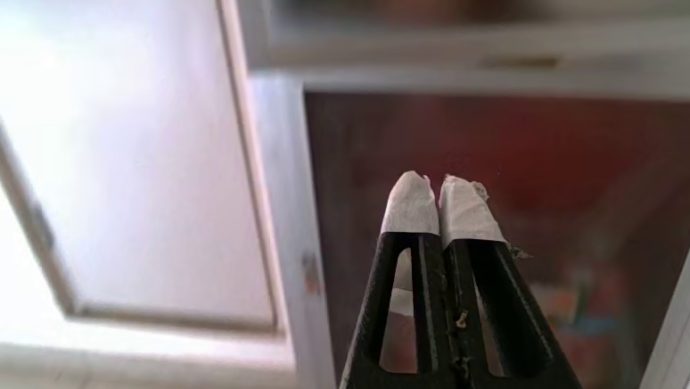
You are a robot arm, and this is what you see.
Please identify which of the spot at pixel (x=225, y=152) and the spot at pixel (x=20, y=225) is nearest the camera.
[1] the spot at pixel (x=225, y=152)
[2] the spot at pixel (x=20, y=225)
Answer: 1
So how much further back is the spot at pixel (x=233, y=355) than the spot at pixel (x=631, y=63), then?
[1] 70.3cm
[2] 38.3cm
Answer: 1
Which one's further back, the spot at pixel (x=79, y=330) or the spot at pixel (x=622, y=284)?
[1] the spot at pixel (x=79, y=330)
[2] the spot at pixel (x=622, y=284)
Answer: 1
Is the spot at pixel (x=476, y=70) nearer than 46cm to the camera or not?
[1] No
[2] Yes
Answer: 1
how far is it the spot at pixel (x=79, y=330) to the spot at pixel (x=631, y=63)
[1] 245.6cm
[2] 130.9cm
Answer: 2
